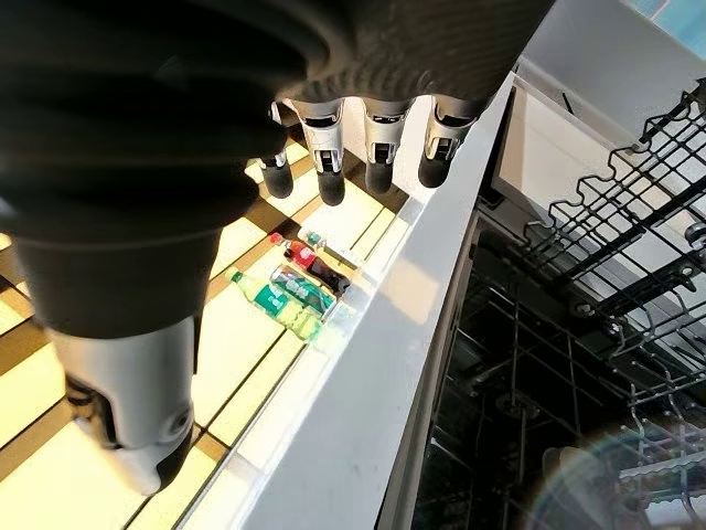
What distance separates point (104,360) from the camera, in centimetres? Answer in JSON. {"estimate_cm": 6.8}
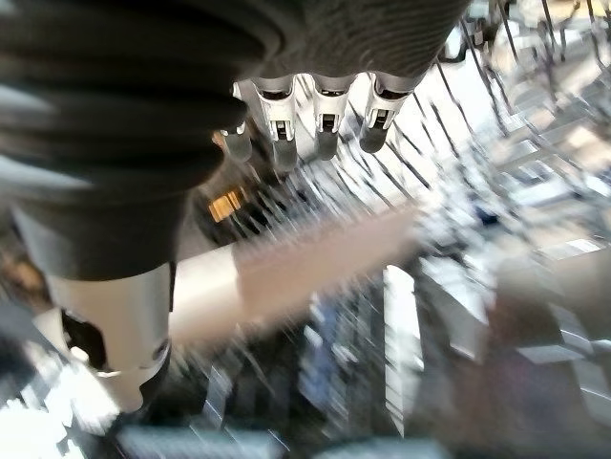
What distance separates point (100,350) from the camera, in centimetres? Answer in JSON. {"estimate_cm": 8.1}
